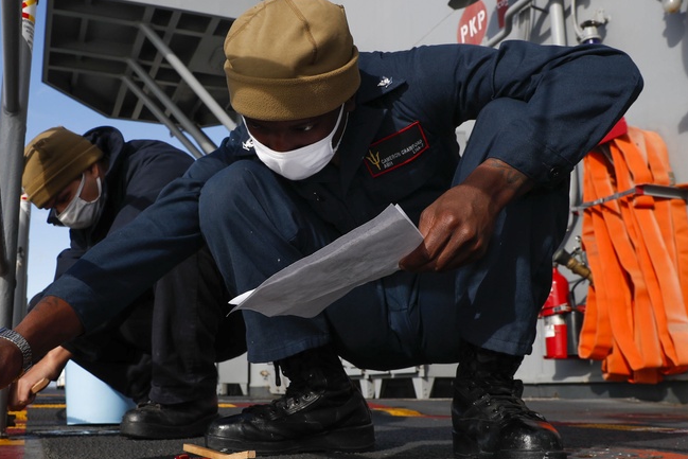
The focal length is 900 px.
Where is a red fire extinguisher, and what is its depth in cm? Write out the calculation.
Position in the image: (557, 318)
Opposite edges: (556, 357), (558, 269)
Size in the image = sqrt((558 - 556)^2 + (357 - 269)^2) = 88 px
True size: about 35.4 cm
Depth = focal length * true size / size in the image = 900 * 35.4 / 88 = 362.0 cm
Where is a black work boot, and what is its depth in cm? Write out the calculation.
Position in the image: (302, 412)
Opposite edges: (205, 442), (362, 395)
Size in the image = sqrt((362 - 205)^2 + (442 - 395)^2) = 164 px
True size: about 29.9 cm
Depth = focal length * true size / size in the image = 900 * 29.9 / 164 = 164.1 cm
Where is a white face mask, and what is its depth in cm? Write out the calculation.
Position in the image: (301, 155)
Opposite edges: (266, 165), (340, 142)
Size in the image = sqrt((340 - 266)^2 + (165 - 142)^2) = 77 px
True size: about 14.1 cm
Depth = focal length * true size / size in the image = 900 * 14.1 / 77 = 164.8 cm
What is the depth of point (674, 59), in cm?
324.2
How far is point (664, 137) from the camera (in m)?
3.27
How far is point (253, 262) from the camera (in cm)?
165.6
